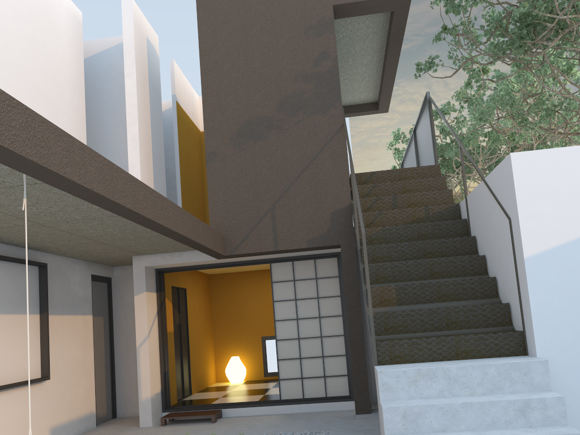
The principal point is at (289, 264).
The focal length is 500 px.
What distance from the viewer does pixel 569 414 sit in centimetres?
351

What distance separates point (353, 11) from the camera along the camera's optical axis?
21.1 feet

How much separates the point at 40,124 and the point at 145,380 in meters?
4.51

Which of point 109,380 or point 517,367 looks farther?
point 109,380

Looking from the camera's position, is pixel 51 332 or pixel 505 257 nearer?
pixel 505 257

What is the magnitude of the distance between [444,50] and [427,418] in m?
17.7

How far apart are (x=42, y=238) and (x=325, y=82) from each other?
3725mm

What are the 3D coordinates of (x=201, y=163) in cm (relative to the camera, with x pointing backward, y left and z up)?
(-984, 173, 198)

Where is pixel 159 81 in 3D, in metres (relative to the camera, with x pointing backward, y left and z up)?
(-7.76, 2.03, 2.85)

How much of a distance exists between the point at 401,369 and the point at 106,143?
6057 millimetres

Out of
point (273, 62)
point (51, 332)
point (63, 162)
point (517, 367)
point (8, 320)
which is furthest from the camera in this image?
point (273, 62)

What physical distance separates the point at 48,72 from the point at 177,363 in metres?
4.26

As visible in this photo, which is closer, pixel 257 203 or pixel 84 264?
pixel 257 203

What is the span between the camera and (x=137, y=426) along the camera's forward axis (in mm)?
6372

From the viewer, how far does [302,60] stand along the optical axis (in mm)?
6246

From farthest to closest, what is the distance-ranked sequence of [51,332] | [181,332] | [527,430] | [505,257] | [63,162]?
[181,332] > [51,332] > [505,257] > [527,430] > [63,162]

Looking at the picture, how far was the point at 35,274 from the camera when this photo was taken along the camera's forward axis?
217 inches

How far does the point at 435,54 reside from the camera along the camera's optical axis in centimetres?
1810

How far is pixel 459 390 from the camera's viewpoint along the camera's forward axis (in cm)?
346

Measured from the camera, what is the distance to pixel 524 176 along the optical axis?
3.71m

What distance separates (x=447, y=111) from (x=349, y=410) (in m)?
8.13

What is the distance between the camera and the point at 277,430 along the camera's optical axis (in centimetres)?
550

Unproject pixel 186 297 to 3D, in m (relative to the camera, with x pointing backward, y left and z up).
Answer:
(-8.14, 1.69, -0.53)
